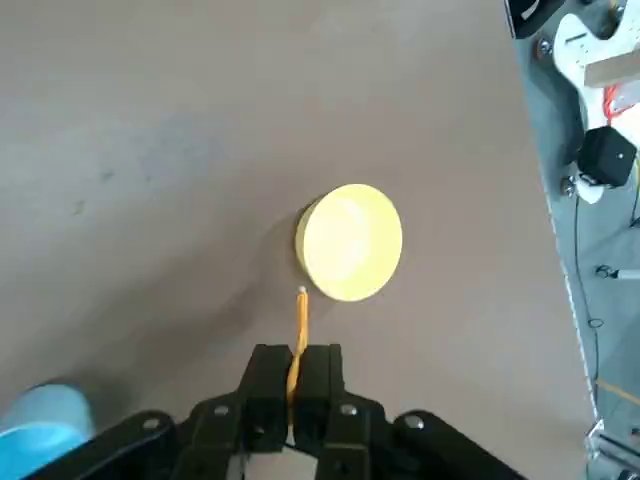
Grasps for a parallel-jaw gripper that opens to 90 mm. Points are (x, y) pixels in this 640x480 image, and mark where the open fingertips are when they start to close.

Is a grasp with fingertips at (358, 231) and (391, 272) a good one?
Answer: Yes

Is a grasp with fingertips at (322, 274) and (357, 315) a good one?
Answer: No

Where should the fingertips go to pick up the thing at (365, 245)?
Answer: [[329, 304], [337, 260]]

